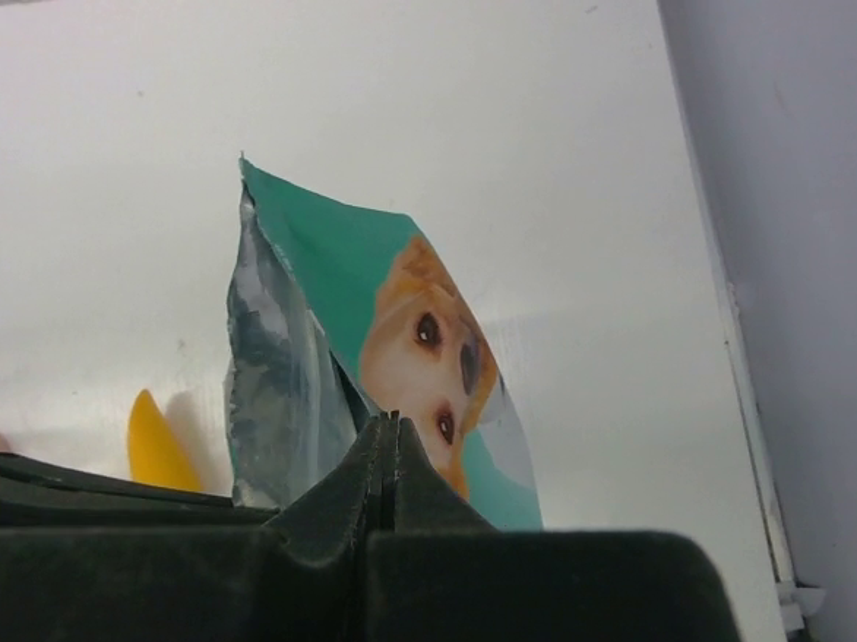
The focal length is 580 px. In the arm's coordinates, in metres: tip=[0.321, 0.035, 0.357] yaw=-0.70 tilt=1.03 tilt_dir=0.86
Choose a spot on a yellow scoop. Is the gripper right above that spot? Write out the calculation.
Yellow scoop: at (158, 459)
Where the gripper would land: (405, 440)
Error right in the image ~ -0.188 m
Error up in the image ~ -0.013 m
Image right, in the arm's axes = (cos(yaw), sin(yaw)) = (cos(-0.70), sin(-0.70)) = (0.765, -0.644)
Image up, in the arm's axes = (-sin(yaw), cos(yaw)) = (0.644, 0.765)
Move = error right * image right + error up * image up = -0.188 * (0.765, -0.644) + (-0.013) * (0.644, 0.765) = (-0.152, 0.111) m
Target = tip + move = (0.321, 0.035) + (-0.152, 0.111) = (0.169, 0.146) m
Distance to move = sqrt((-0.152)**2 + 0.111**2) = 0.188 m
Lined up (within 0.02 m)? 0.188 >= 0.02, so no
